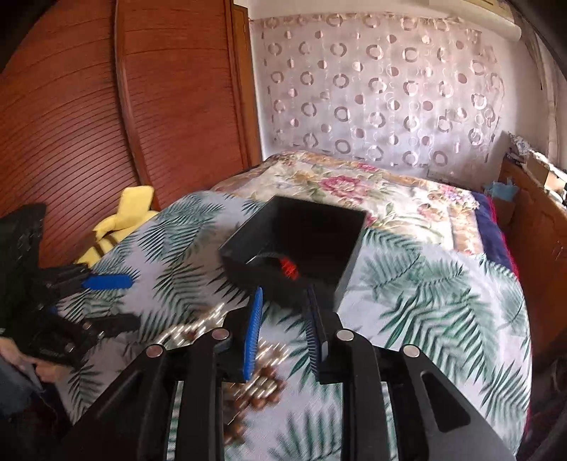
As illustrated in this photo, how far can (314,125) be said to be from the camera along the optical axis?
6.171ft

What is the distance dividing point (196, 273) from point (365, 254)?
0.732 ft

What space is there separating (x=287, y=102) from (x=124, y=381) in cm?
228.4

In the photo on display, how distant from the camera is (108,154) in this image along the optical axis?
0.612m

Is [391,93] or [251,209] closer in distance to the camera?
[251,209]

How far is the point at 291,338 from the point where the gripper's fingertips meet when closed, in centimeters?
8.5

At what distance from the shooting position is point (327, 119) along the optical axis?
178.8 cm

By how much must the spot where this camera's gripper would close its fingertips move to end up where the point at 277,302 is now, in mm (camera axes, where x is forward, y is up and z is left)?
(88, -28, 6)

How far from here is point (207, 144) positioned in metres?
1.047

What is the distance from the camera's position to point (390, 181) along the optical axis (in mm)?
1091

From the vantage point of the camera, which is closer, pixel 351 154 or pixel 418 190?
pixel 418 190

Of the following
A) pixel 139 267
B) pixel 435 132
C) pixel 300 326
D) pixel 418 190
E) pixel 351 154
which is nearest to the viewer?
pixel 300 326

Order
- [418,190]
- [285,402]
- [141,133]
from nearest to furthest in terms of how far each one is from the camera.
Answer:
[285,402] → [141,133] → [418,190]

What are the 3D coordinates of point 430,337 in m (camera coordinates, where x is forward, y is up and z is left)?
(0.166, -0.098, -0.148)

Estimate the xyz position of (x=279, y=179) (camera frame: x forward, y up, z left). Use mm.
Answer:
(1115, 314, 18)

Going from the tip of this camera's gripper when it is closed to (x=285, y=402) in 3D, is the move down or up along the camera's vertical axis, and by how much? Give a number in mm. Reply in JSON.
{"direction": "down", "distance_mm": 97}

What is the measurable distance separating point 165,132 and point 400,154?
5.950 feet

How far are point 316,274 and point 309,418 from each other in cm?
16.0

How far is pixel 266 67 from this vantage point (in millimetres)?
1682

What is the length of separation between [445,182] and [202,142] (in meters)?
1.960

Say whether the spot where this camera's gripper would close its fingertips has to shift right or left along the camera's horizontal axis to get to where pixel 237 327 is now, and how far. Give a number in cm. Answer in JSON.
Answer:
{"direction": "left", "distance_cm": 2.0}

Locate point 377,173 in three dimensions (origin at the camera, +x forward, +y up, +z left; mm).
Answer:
(1163, 386, -563)

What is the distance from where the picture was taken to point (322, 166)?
1.268 m

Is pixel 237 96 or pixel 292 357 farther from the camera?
pixel 237 96

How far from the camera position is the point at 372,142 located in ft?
5.629

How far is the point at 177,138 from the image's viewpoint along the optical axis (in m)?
0.864

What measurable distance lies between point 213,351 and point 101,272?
1.195ft
